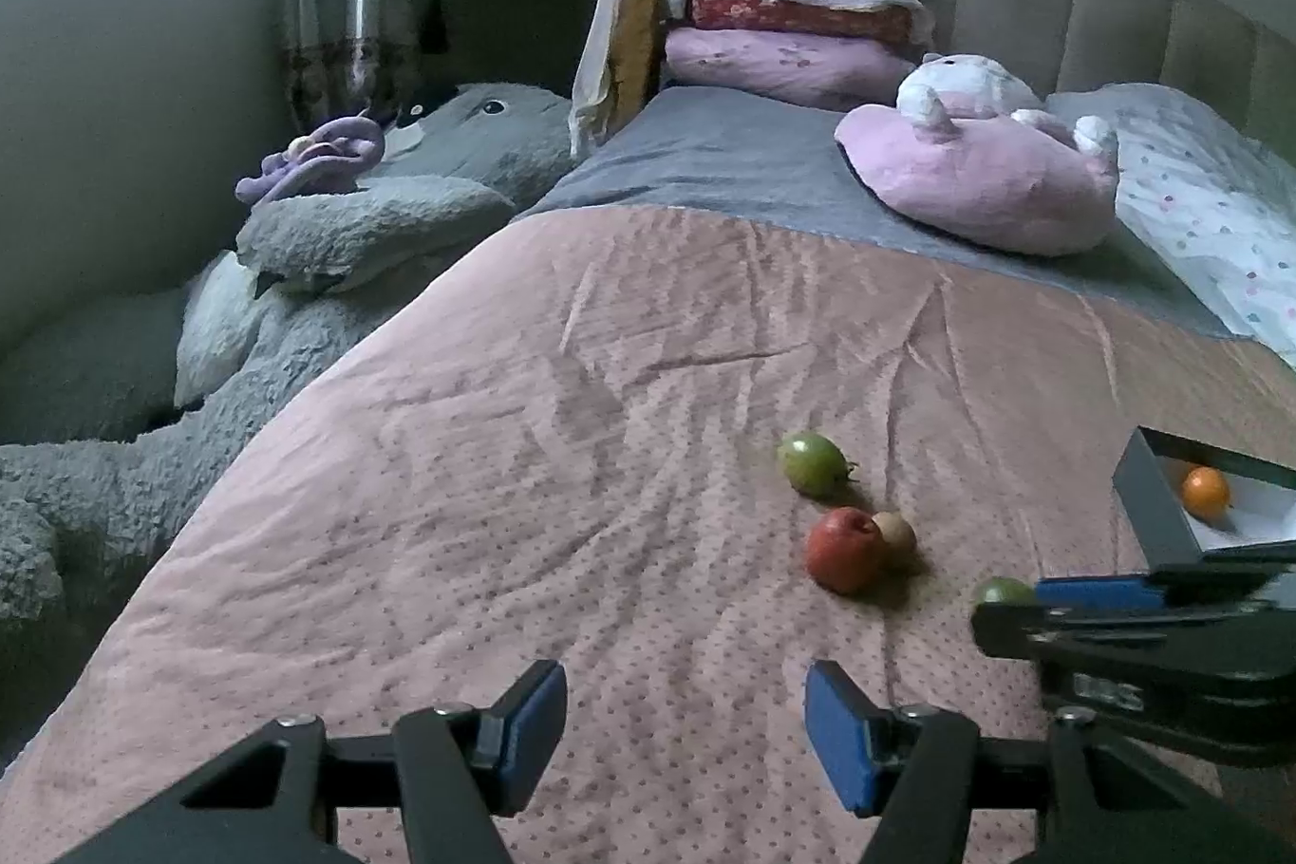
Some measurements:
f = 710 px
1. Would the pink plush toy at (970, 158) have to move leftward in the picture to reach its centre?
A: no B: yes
B
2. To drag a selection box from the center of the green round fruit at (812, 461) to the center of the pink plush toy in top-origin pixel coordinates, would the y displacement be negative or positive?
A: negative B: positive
A
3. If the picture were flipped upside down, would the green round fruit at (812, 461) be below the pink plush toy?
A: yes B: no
B
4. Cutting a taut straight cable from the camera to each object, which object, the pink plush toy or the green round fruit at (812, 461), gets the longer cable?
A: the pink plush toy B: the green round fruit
A
